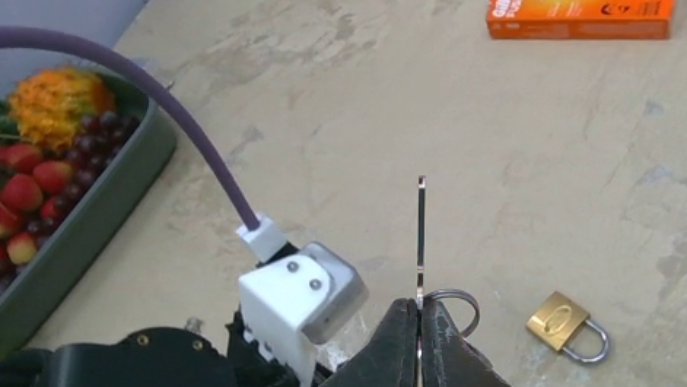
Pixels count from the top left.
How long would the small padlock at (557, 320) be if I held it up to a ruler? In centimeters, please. 5.7 centimeters
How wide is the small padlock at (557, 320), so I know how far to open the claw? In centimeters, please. 3.5 centimeters
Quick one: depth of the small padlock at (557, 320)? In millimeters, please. 415 millimeters
